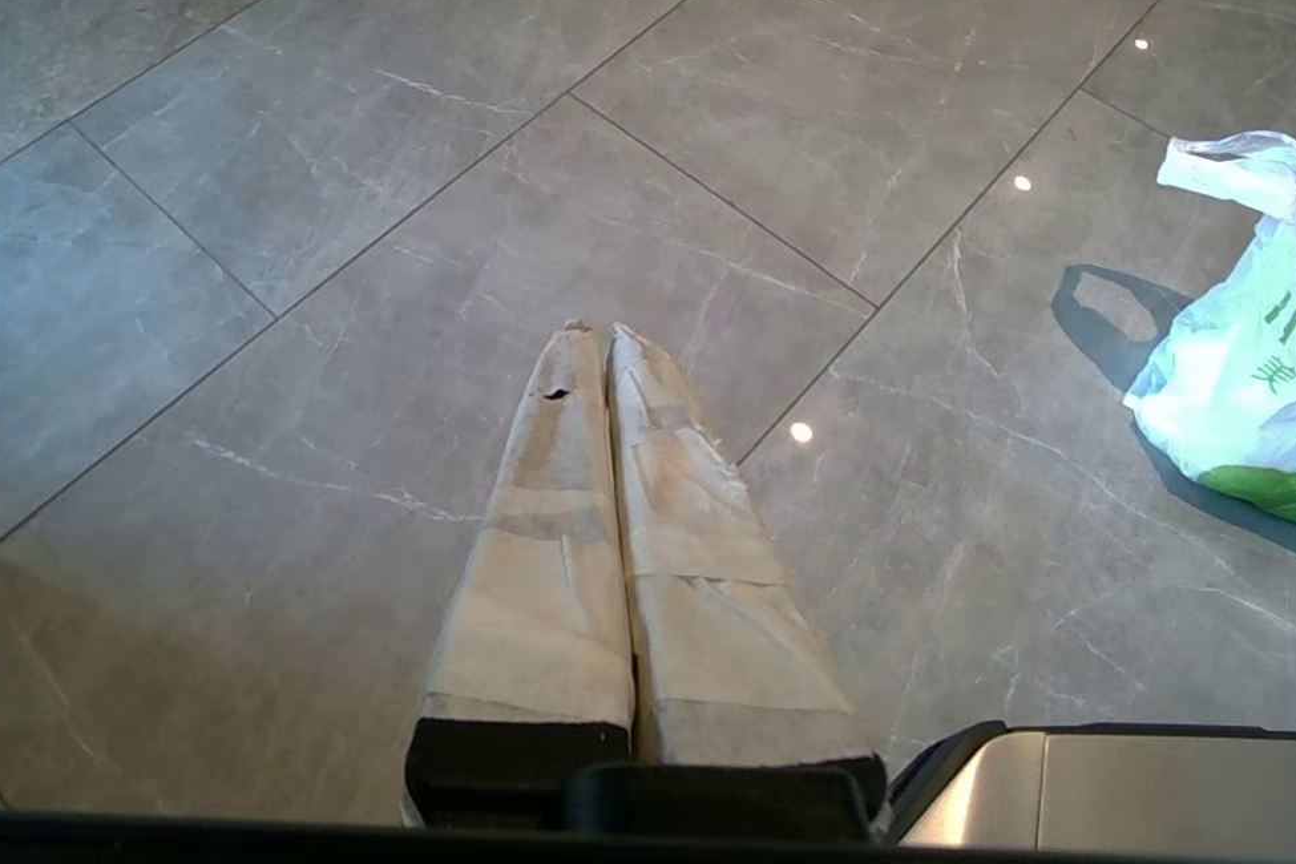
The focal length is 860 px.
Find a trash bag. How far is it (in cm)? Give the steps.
Pixel: (1247, 396)
Endpoints: (1246, 133), (1246, 500)
Size in the image = 500 − 133 = 367 px
Real size ≈ 30.1 cm
Distance from the camera = focal length × real size ÷ size in the image = 860 × 30.1 ÷ 367 = 70.5 cm
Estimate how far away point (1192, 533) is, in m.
0.75
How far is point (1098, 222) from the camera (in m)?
0.90
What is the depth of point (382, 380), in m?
0.81
